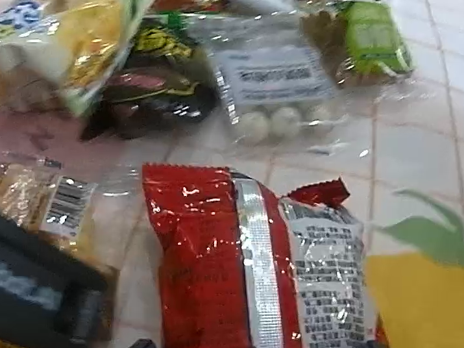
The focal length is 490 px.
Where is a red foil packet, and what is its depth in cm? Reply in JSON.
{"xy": [261, 274], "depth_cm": 14.0}
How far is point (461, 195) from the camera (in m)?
0.231
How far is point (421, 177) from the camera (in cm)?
23.6
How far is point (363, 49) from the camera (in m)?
0.247
